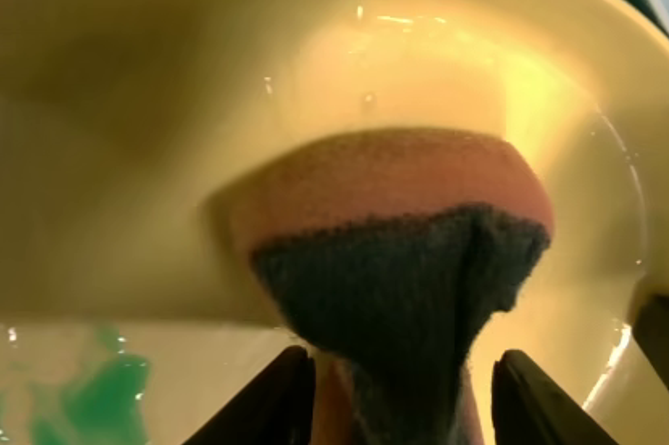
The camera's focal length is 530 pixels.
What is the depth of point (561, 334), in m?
0.133
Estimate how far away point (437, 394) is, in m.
0.079
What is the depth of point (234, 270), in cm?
9.7
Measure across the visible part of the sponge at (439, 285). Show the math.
True span ≈ 3.9 cm
Edges: (317, 348), (551, 228)
Apparent span = √((551 − 317)² + (348 − 228)²) = 263 px
